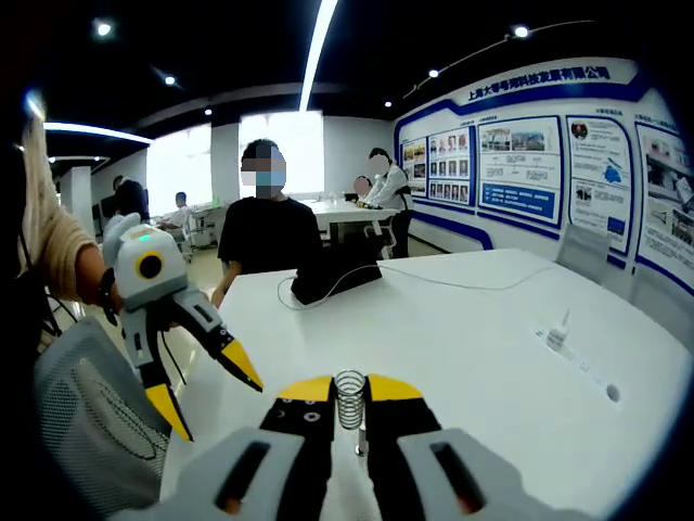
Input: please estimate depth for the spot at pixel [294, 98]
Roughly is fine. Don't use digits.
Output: Three hundred forty-two centimetres.
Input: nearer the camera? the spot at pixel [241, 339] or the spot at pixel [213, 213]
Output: The spot at pixel [241, 339].
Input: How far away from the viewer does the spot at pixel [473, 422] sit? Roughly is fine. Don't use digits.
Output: Eighteen centimetres.
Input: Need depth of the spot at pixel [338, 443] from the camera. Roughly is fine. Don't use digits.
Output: Eighteen centimetres.
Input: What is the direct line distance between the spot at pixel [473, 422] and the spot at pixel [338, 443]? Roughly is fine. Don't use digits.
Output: Fifteen centimetres.
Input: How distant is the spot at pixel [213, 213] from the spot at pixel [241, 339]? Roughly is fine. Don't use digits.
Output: Four hundred forty-four centimetres.
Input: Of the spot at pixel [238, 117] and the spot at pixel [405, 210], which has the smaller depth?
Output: The spot at pixel [405, 210].
